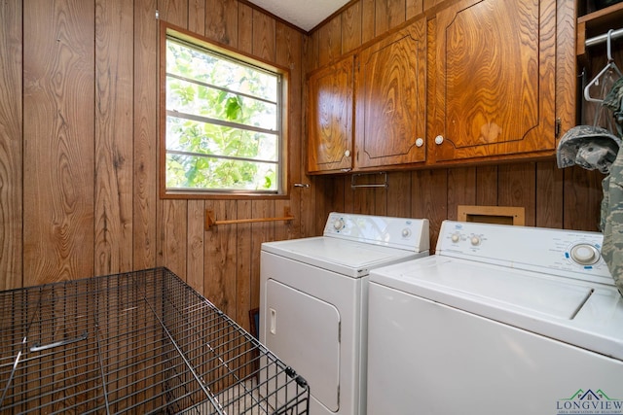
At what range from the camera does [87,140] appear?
1417 millimetres

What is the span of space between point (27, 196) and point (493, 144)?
6.93 feet

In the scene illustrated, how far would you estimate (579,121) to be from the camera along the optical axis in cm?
125

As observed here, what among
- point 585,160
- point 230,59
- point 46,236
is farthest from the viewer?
point 230,59

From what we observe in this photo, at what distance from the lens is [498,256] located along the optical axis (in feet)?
4.30

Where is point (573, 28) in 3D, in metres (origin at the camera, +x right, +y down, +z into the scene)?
(0.98, -0.67, 1.07)

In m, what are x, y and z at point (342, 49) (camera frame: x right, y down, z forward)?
(0.22, -1.15, 2.05)

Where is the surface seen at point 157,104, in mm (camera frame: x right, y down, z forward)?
(-882, -590, 1624)

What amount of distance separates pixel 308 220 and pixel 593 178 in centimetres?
170

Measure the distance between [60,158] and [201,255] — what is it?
2.79 feet

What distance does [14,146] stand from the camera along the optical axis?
1.26 metres

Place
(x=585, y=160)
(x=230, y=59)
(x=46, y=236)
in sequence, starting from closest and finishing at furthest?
(x=585, y=160), (x=46, y=236), (x=230, y=59)

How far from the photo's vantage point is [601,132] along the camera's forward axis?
3.30 feet

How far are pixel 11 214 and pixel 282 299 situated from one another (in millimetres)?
1316

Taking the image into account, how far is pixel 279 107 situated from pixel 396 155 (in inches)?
42.3

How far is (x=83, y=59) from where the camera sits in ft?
4.60

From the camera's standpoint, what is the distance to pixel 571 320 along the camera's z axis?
77 cm

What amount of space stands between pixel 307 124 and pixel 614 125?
5.73 feet

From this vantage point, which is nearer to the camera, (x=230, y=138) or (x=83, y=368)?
(x=83, y=368)

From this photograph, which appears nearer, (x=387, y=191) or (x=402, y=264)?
(x=402, y=264)

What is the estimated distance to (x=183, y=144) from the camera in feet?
5.88

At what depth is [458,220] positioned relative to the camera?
167cm

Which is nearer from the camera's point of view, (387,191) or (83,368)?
(83,368)
